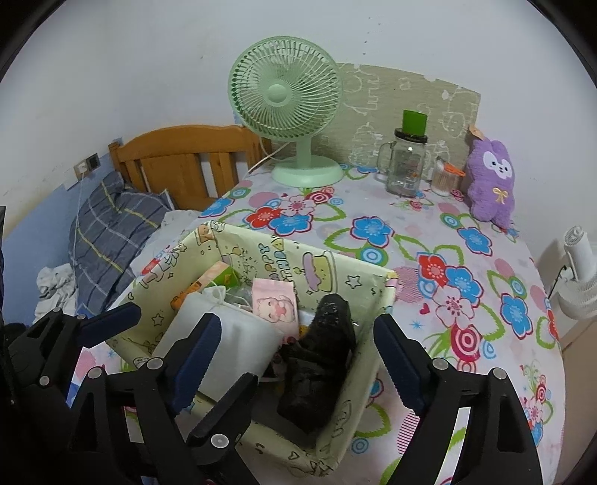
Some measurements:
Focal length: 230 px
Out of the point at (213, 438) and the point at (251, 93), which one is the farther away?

point at (251, 93)

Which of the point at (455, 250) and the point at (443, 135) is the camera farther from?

point at (443, 135)

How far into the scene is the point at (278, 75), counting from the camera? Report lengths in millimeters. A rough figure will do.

297

